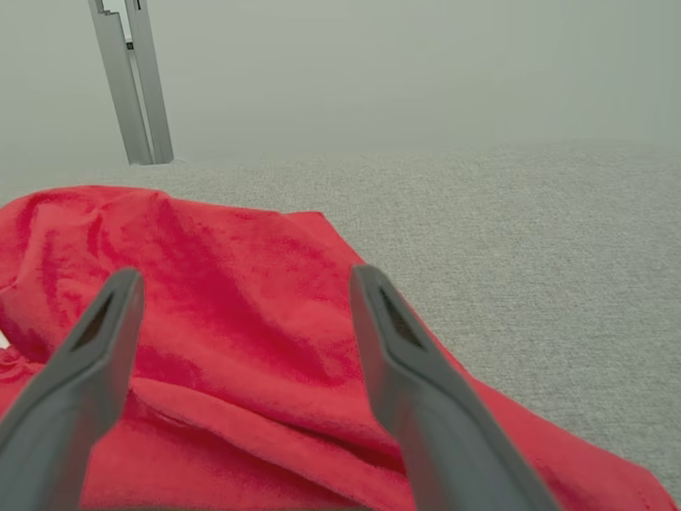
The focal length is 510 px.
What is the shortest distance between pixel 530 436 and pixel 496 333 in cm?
9.1

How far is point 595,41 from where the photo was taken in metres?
0.77

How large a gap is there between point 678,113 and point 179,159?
0.74m

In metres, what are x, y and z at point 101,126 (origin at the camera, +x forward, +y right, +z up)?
(0.736, -0.367, 0.201)

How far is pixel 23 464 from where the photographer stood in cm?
5.8

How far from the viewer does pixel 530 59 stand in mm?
770

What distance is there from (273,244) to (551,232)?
193 mm

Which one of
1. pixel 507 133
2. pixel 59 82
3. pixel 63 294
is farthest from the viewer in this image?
pixel 507 133

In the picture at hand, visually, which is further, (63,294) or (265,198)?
(265,198)

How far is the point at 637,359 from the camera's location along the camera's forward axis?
269 mm

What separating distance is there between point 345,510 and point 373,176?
0.28 metres

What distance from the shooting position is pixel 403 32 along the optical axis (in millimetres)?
726

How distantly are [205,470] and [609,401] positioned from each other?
175mm

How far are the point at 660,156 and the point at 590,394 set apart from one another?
315 millimetres

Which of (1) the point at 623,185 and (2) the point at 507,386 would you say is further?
(1) the point at 623,185

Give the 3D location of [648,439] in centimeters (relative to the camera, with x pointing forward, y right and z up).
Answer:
(23.5, 12.1, -7.4)

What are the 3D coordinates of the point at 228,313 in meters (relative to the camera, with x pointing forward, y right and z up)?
(0.229, -0.051, -0.027)

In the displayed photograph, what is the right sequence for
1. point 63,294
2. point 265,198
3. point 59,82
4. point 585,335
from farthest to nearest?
point 59,82 > point 265,198 > point 585,335 > point 63,294

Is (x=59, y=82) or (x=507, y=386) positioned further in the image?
(x=59, y=82)

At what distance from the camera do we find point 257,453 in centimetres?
18.5

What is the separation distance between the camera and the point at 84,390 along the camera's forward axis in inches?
2.86

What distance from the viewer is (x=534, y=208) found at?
1.256 ft

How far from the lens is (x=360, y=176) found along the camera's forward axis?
43.0cm
